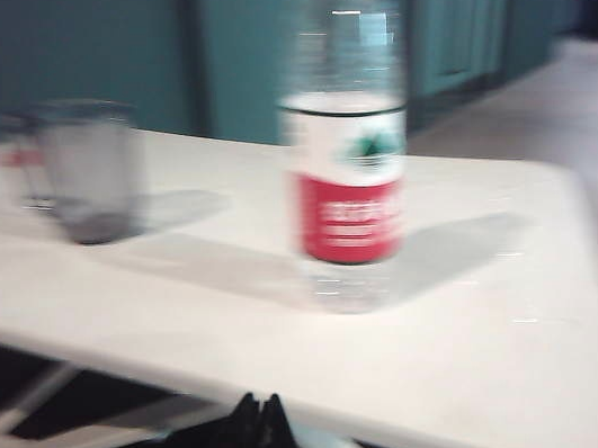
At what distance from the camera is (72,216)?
0.404 m

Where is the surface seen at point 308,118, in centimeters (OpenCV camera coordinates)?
(0.5, -5.7, 27.4)

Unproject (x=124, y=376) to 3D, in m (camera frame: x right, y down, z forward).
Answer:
(-0.097, 0.085, 0.291)

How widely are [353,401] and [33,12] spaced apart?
167.9 centimetres

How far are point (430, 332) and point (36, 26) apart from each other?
5.431 ft

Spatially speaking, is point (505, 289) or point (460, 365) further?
point (505, 289)

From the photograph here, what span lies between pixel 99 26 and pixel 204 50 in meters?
0.517

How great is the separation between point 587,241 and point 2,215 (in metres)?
0.511

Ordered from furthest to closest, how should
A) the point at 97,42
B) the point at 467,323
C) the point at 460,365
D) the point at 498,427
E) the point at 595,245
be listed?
the point at 97,42, the point at 595,245, the point at 467,323, the point at 460,365, the point at 498,427

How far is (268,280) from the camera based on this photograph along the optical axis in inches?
14.28

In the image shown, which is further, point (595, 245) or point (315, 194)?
point (595, 245)

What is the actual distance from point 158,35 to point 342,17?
6.195 ft

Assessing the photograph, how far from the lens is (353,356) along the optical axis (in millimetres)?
285

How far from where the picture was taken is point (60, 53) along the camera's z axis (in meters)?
1.634

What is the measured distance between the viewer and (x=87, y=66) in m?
1.725

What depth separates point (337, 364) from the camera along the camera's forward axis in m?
0.280

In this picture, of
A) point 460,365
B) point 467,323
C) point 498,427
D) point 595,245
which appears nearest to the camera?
point 498,427

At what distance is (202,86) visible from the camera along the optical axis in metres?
2.196

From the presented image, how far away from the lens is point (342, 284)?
1.037ft

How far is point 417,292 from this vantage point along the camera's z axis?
0.345m

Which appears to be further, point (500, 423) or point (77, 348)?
point (77, 348)

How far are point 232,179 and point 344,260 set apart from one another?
0.290 metres

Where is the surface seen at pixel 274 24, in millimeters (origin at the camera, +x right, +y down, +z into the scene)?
(-122, -990, 2530)
